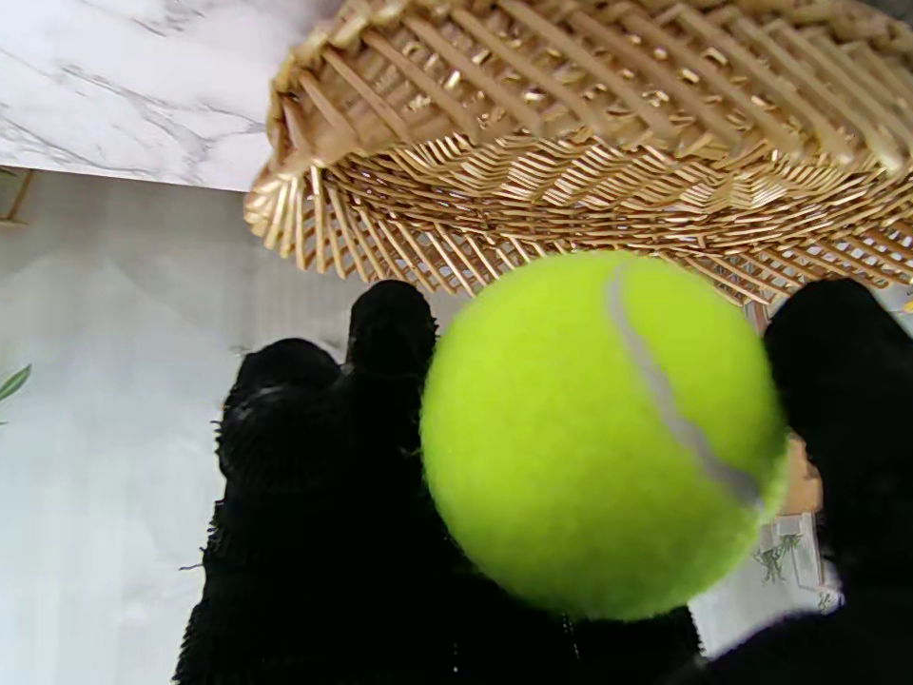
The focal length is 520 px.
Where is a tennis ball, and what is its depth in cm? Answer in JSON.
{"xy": [603, 426], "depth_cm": 7.4}
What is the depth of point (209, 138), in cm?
26.9
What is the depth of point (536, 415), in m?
0.076
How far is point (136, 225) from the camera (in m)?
0.527
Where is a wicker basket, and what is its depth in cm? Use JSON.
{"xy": [759, 139], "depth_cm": 11.9}
